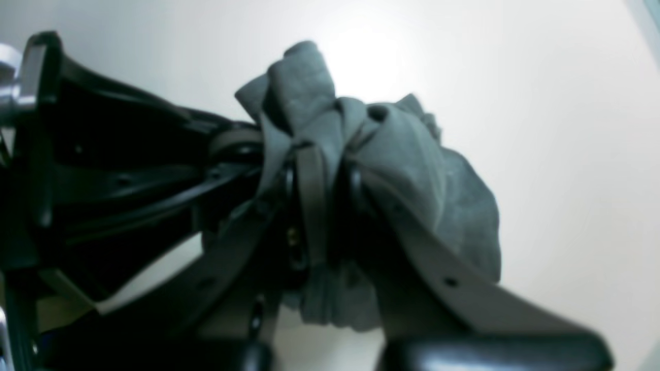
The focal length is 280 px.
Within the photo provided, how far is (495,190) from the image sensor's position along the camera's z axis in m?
0.284

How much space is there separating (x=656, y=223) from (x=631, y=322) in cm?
11.5

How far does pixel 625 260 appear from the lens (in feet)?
1.003

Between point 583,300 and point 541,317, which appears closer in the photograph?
point 541,317

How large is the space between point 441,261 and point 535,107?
0.318 m

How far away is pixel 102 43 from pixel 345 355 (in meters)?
0.345

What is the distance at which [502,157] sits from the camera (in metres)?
0.288

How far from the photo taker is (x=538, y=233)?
11.42 inches

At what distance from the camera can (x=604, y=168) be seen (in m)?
0.307

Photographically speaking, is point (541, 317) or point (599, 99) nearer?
point (541, 317)

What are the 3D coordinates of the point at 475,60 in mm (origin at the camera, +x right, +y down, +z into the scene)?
(148, -128, 288)

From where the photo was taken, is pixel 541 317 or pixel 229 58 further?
pixel 229 58

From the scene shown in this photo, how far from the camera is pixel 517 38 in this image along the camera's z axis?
29.7 cm

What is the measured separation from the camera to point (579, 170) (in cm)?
30.2

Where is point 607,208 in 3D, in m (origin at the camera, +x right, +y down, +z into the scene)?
(0.303, 0.025, 0.305)

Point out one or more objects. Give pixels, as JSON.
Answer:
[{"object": "t-shirt", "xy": [412, 170]}]

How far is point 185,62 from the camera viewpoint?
246 millimetres

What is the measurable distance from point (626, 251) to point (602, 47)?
0.230 metres
